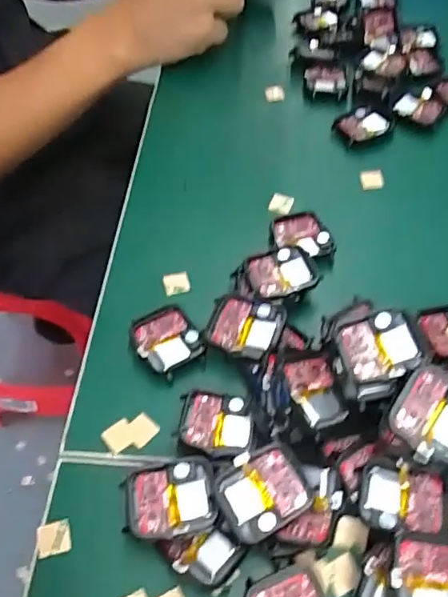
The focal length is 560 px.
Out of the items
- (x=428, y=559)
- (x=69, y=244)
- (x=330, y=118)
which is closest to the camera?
(x=428, y=559)

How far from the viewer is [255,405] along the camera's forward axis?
0.983 ft

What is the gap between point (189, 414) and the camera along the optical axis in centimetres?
30.4

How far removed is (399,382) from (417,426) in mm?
23

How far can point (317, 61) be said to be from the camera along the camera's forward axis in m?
0.509

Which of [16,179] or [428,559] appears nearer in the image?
[428,559]

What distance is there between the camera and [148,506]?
0.268m

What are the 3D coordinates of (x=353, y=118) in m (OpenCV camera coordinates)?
(0.107, -0.148, 0.466)

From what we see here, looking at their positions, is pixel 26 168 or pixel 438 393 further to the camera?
pixel 26 168

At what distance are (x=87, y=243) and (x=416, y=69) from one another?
357 mm

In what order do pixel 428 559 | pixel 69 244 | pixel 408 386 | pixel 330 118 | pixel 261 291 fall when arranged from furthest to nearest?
pixel 69 244 > pixel 330 118 > pixel 261 291 > pixel 408 386 > pixel 428 559

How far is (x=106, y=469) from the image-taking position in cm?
29.8

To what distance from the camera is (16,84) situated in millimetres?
486

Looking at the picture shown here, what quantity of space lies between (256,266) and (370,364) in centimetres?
11.0

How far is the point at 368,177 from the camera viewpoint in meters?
0.426

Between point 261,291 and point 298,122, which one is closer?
point 261,291

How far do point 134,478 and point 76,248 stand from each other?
1.149 feet

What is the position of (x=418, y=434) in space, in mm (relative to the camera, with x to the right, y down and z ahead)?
(94, 66, 265)

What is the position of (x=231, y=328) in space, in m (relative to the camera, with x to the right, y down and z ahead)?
(0.005, 0.018, 0.333)

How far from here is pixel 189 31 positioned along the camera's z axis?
50.0 cm

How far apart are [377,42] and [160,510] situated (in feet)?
1.461

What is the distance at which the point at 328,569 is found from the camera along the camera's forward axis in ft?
0.870

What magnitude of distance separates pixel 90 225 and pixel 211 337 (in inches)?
12.50
